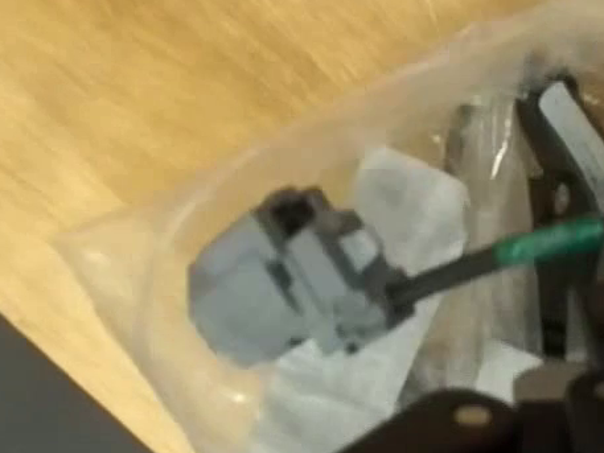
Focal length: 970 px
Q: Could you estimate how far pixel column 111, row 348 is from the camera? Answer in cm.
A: 32.6 cm
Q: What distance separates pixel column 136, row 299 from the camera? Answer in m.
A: 0.310 m
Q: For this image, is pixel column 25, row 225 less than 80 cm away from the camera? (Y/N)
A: Y
